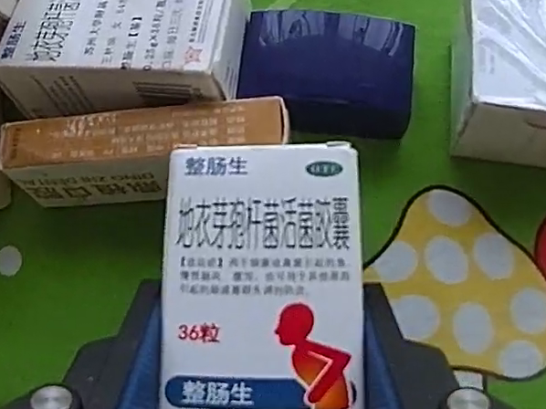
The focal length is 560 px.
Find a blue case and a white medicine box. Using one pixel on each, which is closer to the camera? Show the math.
Blue case: pixel (329, 73), depth ≈ 15.1 cm
White medicine box: pixel (262, 300), depth ≈ 10.8 cm
Comparison: 10.8 < 15.1
Closer: white medicine box
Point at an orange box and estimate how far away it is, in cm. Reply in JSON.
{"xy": [136, 137], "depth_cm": 14.1}
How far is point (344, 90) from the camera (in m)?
0.149
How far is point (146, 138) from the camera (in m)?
0.141
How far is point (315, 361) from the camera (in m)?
0.102
